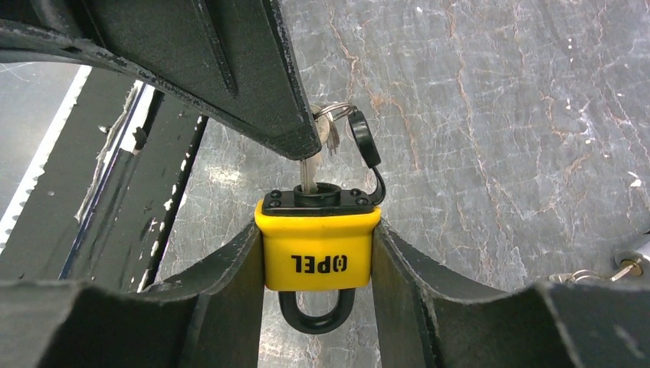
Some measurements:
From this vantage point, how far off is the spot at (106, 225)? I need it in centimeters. 24.9cm
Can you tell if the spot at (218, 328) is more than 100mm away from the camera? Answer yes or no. no
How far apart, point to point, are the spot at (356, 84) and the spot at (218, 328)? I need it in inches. 9.5in
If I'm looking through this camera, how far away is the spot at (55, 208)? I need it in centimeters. 25.2cm
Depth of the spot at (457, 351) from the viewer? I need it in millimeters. 57mm
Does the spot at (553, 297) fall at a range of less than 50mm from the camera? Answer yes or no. yes
